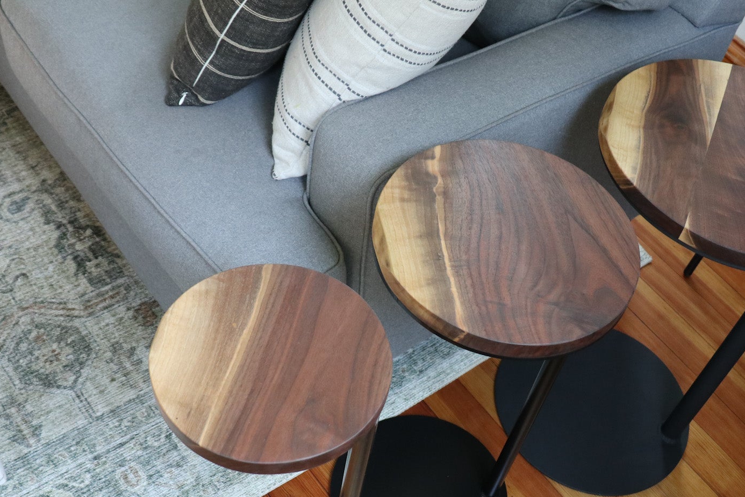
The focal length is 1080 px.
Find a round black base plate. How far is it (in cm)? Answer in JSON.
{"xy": [597, 417], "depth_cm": 181.6}
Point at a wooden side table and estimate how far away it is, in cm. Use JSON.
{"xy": [493, 302], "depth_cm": 124.7}
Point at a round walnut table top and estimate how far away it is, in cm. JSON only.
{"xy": [737, 165], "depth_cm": 142.4}
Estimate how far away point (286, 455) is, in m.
1.110
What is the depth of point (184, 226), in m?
1.445
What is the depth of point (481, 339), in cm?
122.1
